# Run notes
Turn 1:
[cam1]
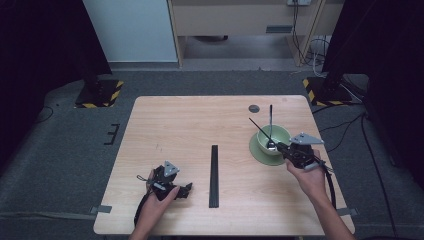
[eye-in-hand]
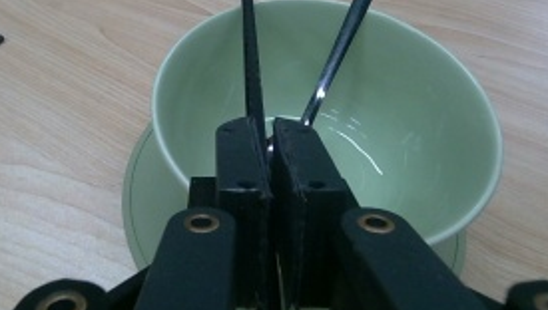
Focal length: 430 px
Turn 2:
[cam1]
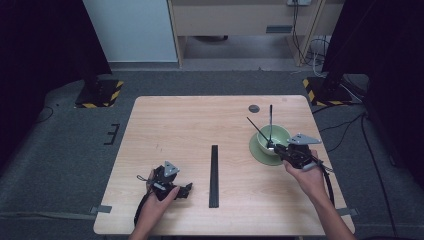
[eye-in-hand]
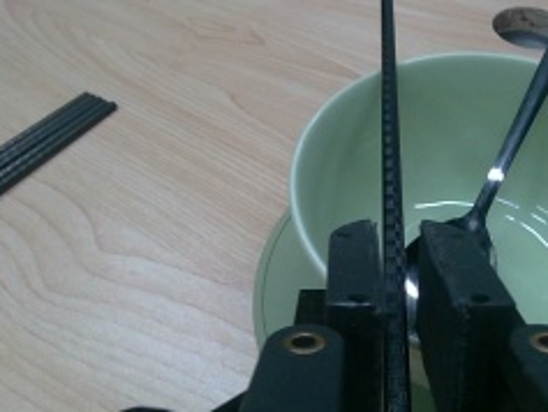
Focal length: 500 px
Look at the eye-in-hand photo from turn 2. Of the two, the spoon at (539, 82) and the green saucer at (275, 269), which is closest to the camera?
Looks like the spoon.
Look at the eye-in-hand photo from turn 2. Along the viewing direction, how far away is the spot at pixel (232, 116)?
Estimated at 27.4 centimetres.
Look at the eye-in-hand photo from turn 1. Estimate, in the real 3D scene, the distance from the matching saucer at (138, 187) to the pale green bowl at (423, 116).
13.0 centimetres or so.
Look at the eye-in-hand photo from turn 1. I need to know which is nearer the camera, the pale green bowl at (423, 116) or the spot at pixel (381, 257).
It's the spot at pixel (381, 257).
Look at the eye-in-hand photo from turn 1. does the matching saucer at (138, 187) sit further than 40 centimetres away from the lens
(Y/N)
N
